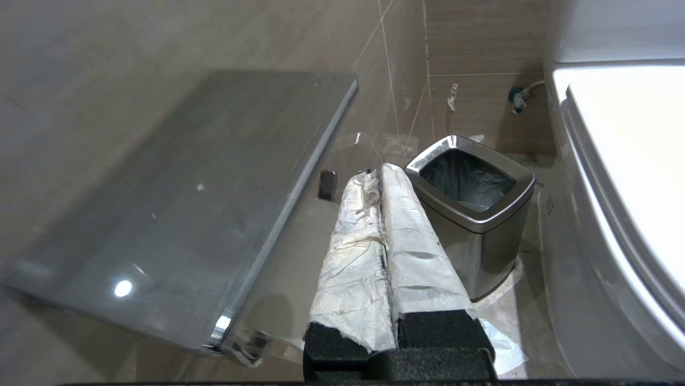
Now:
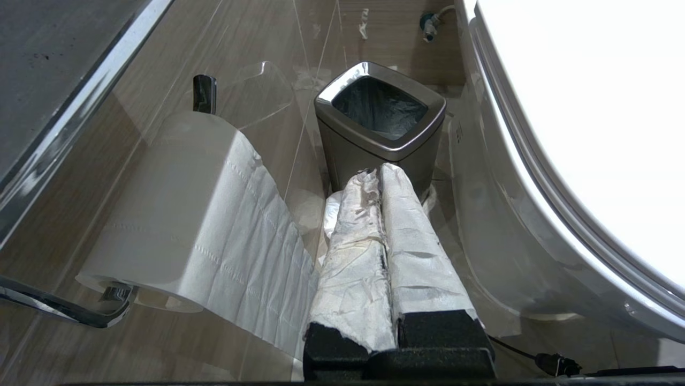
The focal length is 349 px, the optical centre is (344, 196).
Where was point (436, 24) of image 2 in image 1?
[526, 98]
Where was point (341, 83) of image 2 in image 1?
[429, 154]
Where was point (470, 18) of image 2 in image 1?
[561, 99]
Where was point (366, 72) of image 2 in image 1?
[454, 144]
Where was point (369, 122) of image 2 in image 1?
[454, 192]
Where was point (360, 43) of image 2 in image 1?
[448, 114]
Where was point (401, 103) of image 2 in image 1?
[487, 175]
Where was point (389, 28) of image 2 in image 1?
[477, 101]
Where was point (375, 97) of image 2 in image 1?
[461, 168]
